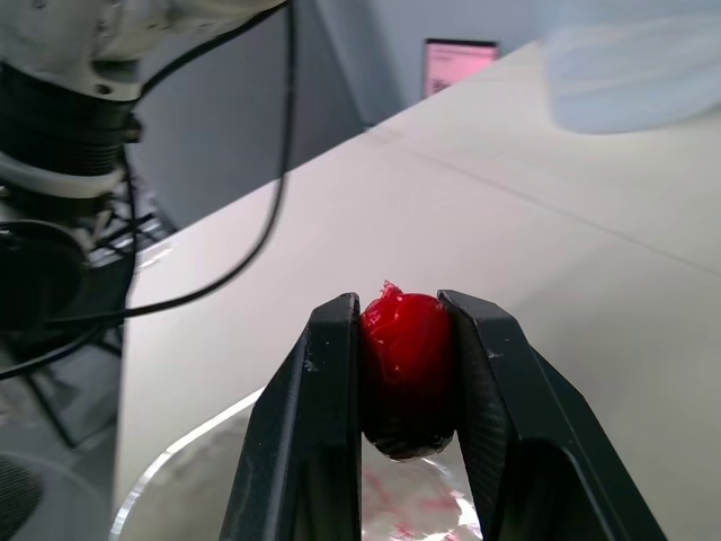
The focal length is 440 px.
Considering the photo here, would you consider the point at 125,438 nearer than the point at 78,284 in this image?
No

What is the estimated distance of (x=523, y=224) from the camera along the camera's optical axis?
0.351 metres

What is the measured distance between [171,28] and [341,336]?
0.185m

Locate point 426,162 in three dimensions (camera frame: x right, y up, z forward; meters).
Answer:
(0.074, 0.126, 0.509)

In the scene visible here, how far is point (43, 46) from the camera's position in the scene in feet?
0.565

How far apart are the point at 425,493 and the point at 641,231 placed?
223mm

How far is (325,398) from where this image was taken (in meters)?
0.061

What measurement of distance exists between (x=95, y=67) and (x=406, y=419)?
0.651 ft

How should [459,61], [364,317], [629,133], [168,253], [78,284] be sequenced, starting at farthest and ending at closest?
1. [459,61]
2. [168,253]
3. [629,133]
4. [78,284]
5. [364,317]

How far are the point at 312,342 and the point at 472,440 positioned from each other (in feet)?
0.098

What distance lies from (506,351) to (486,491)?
0.83 inches

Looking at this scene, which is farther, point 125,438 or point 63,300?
point 125,438

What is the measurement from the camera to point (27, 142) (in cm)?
19.0

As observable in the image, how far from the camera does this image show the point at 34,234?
204 mm

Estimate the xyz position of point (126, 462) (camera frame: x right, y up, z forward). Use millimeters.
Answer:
(-166, -134, 309)

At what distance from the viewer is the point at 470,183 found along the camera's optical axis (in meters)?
0.435

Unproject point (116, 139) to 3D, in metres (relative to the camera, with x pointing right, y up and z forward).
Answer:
(-0.118, 0.064, 0.211)

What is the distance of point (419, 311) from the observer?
0.259ft

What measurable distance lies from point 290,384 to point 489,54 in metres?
0.904

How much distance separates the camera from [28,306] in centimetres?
21.4

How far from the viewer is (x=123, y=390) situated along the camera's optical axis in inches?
15.54

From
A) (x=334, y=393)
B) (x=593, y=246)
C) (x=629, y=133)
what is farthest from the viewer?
(x=629, y=133)
